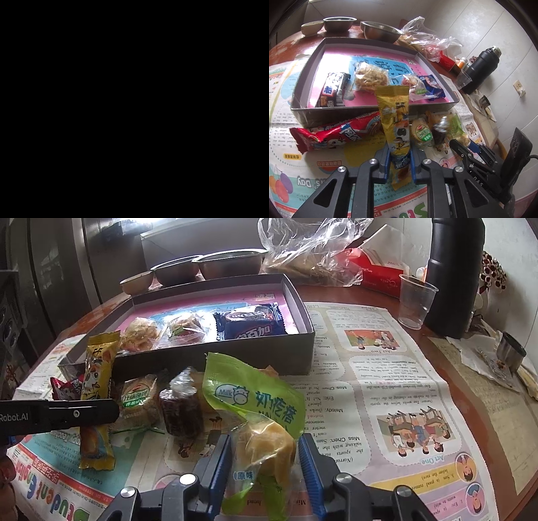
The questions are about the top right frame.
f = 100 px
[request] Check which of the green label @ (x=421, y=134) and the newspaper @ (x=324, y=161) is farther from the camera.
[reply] green label
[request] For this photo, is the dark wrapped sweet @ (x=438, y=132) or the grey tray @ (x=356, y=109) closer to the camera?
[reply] grey tray
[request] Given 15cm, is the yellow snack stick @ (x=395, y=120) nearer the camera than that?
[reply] Yep
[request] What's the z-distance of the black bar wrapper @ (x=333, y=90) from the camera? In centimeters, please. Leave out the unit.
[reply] 10.4
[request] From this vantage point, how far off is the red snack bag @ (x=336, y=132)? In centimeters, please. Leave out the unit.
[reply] 8.2
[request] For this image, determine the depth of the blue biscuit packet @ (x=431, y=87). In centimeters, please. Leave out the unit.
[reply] 20.3
